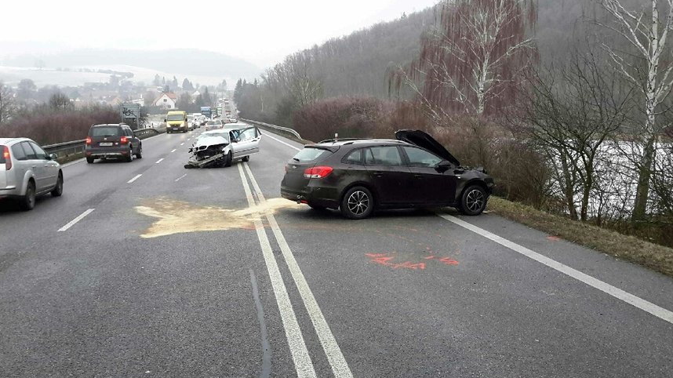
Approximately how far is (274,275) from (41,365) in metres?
2.82

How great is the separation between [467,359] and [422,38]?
2361cm

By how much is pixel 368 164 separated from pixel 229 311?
18.5 feet

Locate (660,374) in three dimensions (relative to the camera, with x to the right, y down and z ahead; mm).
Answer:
(2352, 1348, 3806)

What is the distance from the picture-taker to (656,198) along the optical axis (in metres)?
11.0

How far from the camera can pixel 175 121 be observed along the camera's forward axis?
6381cm

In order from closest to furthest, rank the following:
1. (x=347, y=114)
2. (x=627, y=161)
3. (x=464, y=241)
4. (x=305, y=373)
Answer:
(x=305, y=373) < (x=464, y=241) < (x=627, y=161) < (x=347, y=114)

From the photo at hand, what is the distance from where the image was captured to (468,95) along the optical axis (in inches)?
981

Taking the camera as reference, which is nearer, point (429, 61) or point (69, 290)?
point (69, 290)

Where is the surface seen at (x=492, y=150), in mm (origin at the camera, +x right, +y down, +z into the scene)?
(4680, -1162, 15737)

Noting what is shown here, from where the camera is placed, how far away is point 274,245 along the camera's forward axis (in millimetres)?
8074

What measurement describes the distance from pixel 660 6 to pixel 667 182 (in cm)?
760

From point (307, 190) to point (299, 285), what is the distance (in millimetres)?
4239

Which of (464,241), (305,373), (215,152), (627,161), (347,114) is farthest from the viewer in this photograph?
(347,114)

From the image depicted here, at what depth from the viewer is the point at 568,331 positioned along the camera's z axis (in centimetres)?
465

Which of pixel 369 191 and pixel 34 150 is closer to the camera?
pixel 369 191

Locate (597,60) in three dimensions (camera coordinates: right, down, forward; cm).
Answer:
(622, -306, 1250)

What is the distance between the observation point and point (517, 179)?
48.4ft

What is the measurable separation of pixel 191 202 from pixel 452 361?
369 inches

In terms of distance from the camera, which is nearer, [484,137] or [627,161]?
[627,161]

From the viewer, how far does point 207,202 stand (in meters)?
12.4

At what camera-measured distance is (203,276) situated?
6.37 meters

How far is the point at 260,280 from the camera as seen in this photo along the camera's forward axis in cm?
621
